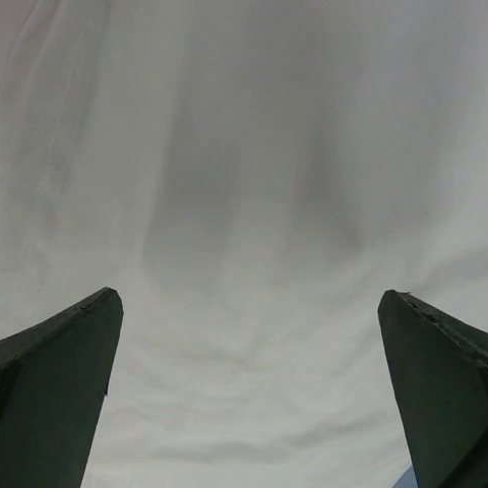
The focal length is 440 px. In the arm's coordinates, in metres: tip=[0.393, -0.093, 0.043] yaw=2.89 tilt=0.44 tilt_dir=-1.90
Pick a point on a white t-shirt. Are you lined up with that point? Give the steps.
White t-shirt: at (254, 160)
Where the gripper would land: (254, 264)
Offset right in the image ≈ 0.000 m
Offset up in the image ≈ 0.041 m
Image right, in the arm's axes = (cos(yaw), sin(yaw)) = (cos(2.89), sin(2.89)) = (-0.969, 0.249)
Image up, in the arm's axes = (-sin(yaw), cos(yaw)) = (-0.249, -0.969)
Move = offset right × image right + offset up × image up = 0.000 × (-0.969, 0.249) + 0.041 × (-0.249, -0.969) = (-0.010, -0.040) m
Goal = tip + move = (0.393, -0.093) + (-0.010, -0.040) = (0.383, -0.133) m
Length of the move = √((-0.010)² + (-0.040)²) = 0.041 m
Lined up (within 0.02 m)? 0.041 ≥ 0.02, so no
